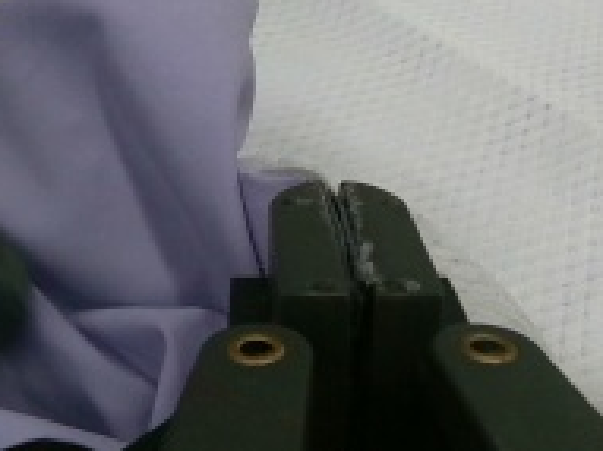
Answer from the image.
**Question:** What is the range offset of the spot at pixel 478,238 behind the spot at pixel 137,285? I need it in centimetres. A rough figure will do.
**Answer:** 9 cm

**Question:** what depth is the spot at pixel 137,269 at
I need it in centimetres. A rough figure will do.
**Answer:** 12 cm

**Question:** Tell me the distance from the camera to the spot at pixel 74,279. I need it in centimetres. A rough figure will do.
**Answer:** 12 cm

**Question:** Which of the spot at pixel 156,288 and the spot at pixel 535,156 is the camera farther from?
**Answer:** the spot at pixel 535,156

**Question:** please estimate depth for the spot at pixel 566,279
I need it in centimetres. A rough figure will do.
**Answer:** 21 cm

